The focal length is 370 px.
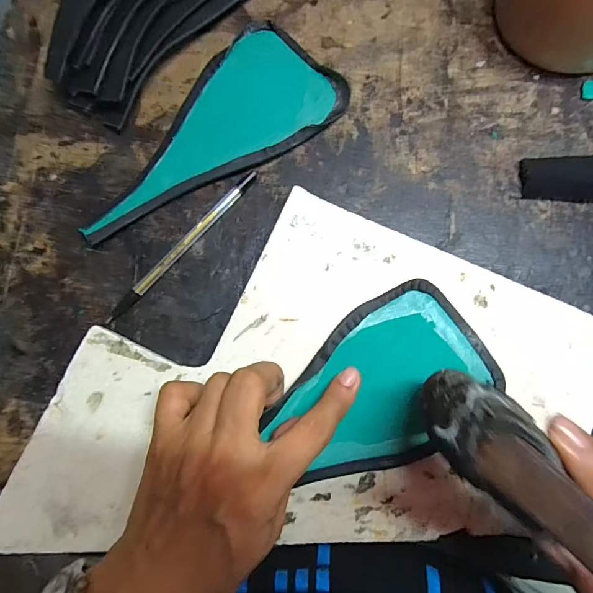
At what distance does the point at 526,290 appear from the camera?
23.0 cm

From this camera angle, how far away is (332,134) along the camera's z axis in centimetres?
27.4

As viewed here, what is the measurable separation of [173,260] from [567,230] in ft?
0.891

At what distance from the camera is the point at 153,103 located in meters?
0.283

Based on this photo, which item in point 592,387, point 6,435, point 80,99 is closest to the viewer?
point 592,387

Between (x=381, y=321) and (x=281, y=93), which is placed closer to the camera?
(x=381, y=321)

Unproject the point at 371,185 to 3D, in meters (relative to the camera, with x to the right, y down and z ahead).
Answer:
(0.054, -0.080, 0.268)

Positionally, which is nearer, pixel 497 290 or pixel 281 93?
pixel 497 290

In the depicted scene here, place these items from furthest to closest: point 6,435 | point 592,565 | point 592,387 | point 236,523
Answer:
point 6,435 → point 592,387 → point 236,523 → point 592,565

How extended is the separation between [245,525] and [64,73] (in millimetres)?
313

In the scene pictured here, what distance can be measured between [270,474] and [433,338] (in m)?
0.120

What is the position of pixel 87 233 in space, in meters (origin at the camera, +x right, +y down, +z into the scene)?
(-0.144, -0.043, 0.257)

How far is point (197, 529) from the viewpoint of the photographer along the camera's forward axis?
0.171 m

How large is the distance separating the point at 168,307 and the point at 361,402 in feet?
0.469

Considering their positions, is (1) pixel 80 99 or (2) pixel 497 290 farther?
(1) pixel 80 99

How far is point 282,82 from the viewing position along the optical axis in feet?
0.904

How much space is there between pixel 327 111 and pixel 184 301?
0.172 metres

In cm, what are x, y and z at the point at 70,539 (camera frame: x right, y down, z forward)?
(-13.2, 14.2, 21.8)

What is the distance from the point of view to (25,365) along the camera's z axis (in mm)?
251

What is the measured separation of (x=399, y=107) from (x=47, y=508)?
0.348 metres

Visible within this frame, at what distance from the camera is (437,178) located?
0.874 ft

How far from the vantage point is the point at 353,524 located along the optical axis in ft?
0.697

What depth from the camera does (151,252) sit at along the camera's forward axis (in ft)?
0.870
